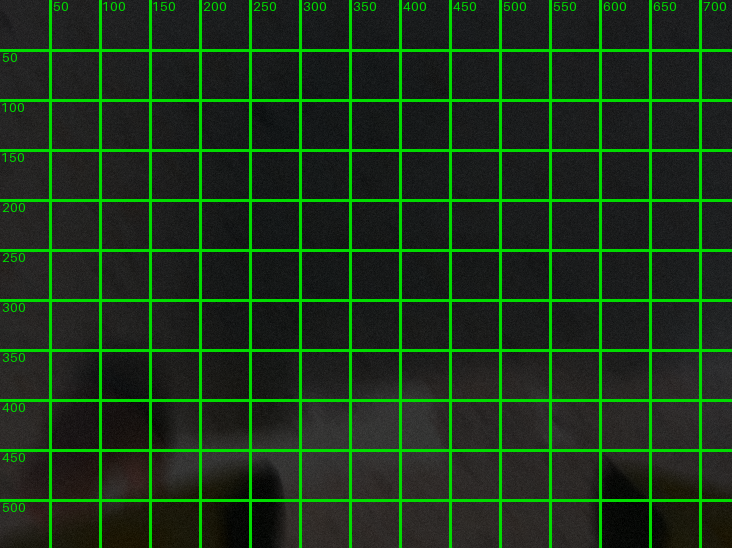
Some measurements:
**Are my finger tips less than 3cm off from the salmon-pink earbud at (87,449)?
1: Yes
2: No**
2

